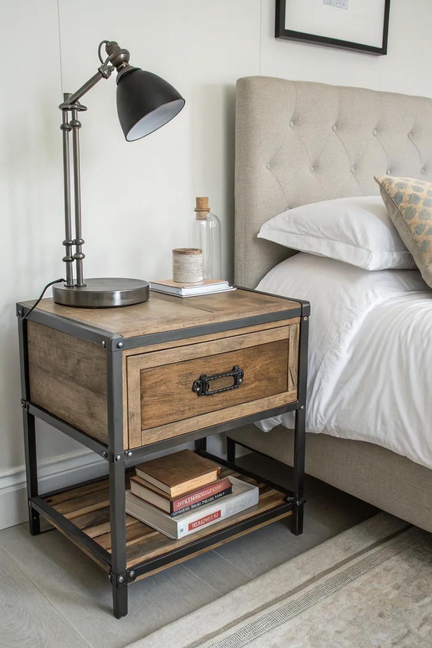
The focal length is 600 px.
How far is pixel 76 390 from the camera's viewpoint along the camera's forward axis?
1236mm

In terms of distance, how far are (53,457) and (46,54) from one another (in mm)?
1032

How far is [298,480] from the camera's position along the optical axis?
1505mm

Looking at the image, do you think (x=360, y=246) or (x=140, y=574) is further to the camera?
(x=360, y=246)

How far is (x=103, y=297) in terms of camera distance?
130 centimetres

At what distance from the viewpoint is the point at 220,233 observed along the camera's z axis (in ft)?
5.58

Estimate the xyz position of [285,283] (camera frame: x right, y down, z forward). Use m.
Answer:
(0.19, -0.11, 1.67)

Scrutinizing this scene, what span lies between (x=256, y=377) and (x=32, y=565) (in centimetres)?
68

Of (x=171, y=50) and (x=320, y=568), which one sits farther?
(x=171, y=50)

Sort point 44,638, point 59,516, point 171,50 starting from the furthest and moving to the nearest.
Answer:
point 171,50 > point 59,516 > point 44,638

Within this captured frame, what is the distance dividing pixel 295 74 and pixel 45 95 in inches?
34.3

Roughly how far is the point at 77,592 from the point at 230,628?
348 millimetres

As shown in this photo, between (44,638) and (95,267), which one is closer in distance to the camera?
(44,638)

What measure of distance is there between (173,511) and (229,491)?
0.61 feet

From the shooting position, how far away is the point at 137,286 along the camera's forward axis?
137 centimetres

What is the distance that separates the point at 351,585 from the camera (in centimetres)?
131

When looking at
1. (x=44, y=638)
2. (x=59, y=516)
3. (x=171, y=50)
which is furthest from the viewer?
(x=171, y=50)

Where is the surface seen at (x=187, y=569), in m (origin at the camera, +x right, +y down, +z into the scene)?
(-0.07, 0.57, 1.40)

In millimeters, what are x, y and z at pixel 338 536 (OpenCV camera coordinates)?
(306, 533, 1504)

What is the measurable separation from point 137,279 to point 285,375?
1.57ft

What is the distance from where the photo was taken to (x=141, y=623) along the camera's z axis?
121 centimetres

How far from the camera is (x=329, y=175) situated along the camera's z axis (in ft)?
6.26

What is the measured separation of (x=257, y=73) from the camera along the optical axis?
1861 millimetres
